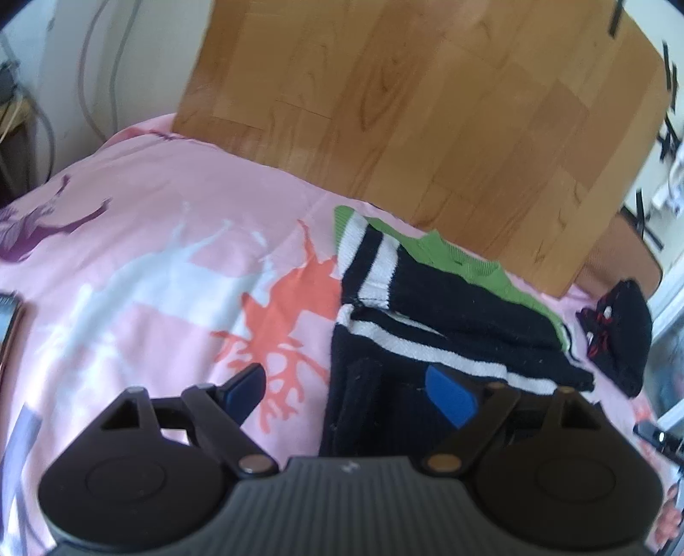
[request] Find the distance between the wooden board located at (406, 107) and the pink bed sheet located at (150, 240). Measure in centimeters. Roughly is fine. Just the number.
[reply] 37
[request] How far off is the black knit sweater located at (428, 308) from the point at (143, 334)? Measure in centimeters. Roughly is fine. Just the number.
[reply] 23
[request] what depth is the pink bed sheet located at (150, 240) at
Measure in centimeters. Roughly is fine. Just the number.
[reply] 22
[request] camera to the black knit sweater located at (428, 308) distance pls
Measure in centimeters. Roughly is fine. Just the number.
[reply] 28
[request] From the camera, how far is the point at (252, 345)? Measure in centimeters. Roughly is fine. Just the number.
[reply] 20
